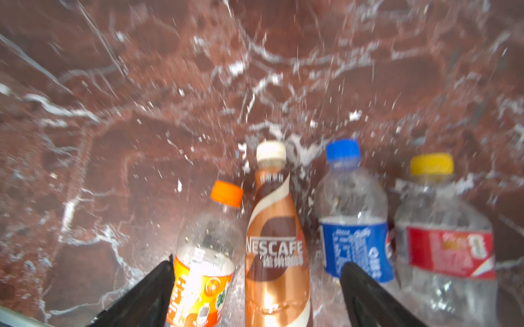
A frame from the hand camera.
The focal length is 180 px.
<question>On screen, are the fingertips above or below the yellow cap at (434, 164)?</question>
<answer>below</answer>
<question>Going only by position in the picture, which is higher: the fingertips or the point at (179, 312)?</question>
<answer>the fingertips</answer>
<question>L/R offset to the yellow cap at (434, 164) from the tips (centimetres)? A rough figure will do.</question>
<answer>16cm right</answer>
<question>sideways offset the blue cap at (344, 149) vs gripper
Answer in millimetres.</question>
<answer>87mm right</answer>
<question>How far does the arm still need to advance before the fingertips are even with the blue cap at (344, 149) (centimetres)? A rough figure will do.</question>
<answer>10cm</answer>
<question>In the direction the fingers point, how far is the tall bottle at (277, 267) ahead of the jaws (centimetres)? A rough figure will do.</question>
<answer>3cm</answer>
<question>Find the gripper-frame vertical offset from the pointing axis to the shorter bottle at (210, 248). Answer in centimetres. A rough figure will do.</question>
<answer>4cm down</answer>
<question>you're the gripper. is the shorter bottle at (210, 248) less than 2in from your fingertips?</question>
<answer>no</answer>
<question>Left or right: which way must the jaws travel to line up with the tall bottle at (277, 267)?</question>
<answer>right</answer>
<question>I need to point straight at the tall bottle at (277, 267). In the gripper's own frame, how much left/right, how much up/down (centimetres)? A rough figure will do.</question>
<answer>2cm right, 5cm down</answer>
